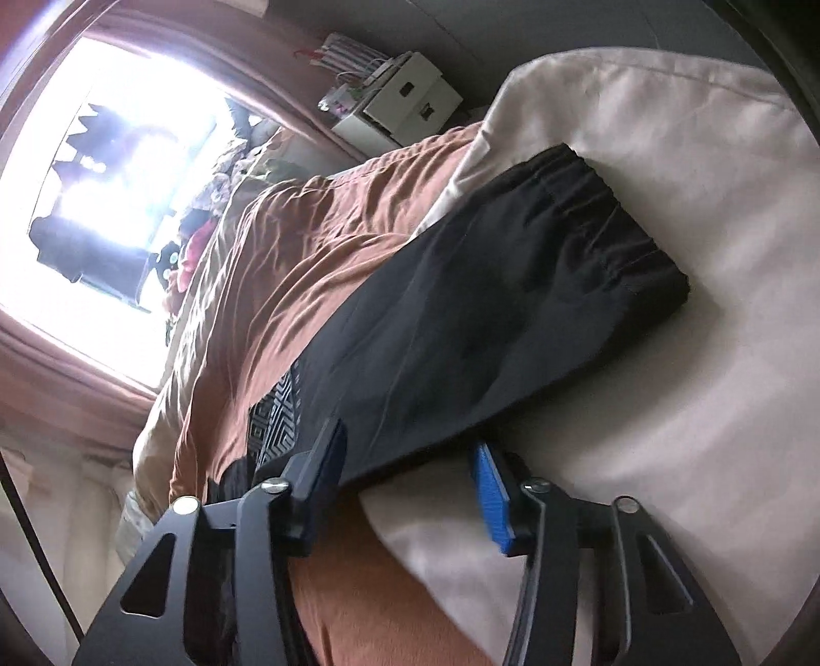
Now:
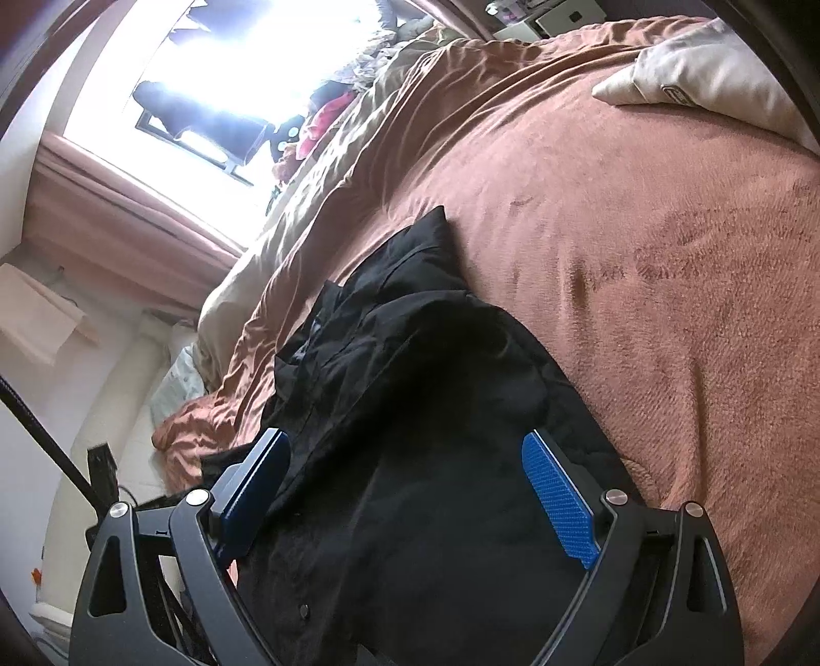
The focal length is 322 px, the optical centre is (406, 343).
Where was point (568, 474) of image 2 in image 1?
on the gripper
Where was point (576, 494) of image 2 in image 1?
on the gripper
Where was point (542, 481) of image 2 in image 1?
on the gripper
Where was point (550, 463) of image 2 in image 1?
on the gripper
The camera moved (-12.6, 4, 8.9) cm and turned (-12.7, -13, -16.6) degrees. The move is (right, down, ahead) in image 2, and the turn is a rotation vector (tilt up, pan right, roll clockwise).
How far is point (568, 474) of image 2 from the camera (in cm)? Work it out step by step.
Match in image 1: it moves with the camera, so can't triangulate
Depth by eye ~ 8.1 cm
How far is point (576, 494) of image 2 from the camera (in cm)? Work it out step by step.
Match in image 1: it moves with the camera, so can't triangulate
Depth by eye ~ 7.2 cm
